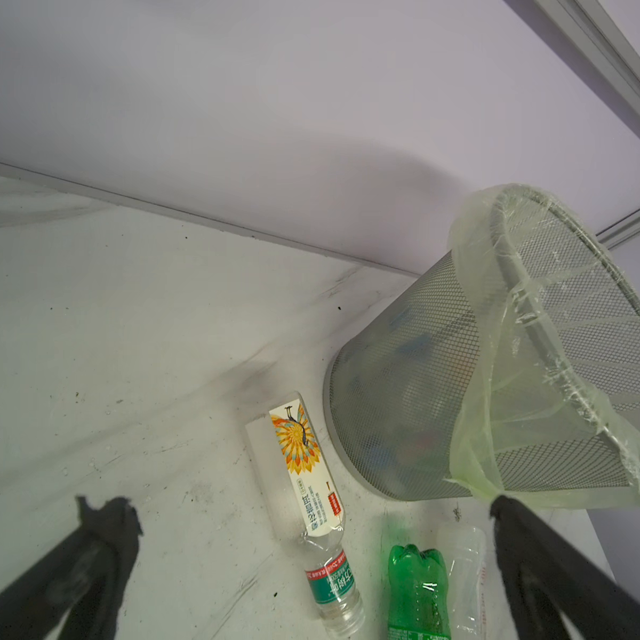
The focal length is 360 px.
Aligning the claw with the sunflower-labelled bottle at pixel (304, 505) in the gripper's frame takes 14 millimeters left and 204 millimeters down.
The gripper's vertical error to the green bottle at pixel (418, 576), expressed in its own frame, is 302 millimeters down.
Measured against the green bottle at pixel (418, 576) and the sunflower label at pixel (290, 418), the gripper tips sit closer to the sunflower label.
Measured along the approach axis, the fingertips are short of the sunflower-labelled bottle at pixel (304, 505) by 156 millimeters.
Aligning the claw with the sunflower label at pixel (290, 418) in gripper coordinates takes 29 millimeters left and 155 millimeters down.
